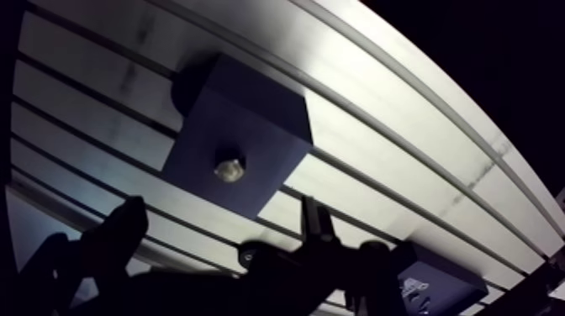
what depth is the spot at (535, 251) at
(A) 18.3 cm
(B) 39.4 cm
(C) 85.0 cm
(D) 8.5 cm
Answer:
(B) 39.4 cm
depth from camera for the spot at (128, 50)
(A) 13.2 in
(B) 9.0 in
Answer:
(B) 9.0 in
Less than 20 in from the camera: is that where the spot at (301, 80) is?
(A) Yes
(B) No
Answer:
(A) Yes
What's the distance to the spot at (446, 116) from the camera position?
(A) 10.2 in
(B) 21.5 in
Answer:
(A) 10.2 in
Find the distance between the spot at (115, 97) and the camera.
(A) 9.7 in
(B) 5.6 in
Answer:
(A) 9.7 in
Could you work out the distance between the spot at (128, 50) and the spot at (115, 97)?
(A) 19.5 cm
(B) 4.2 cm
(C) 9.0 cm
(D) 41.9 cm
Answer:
(B) 4.2 cm
